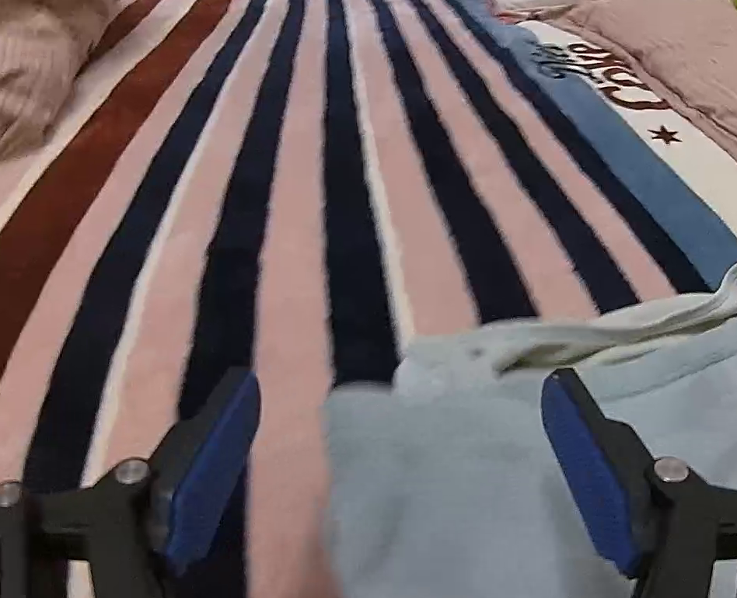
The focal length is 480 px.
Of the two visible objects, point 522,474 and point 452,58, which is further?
point 452,58

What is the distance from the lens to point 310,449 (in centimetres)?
18.4

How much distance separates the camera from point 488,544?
0.131m

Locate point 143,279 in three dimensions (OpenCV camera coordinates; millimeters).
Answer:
(-127, -8, 248)

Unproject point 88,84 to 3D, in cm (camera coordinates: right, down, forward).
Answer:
(-34.7, -24.8, 46.4)

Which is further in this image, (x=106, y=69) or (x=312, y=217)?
(x=106, y=69)

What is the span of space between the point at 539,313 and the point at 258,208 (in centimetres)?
18.1

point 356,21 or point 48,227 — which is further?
point 356,21

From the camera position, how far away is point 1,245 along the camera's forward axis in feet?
0.858

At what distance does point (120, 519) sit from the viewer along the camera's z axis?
0.065 m

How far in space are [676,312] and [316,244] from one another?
0.203 metres

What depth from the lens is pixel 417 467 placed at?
15.2cm

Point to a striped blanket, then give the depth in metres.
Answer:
[280, 161], 0.339 metres

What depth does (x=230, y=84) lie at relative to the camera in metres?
0.449

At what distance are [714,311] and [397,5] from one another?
710 mm

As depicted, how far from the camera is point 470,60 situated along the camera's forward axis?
0.510m

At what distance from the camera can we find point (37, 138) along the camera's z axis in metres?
0.358

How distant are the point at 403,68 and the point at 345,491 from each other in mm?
462
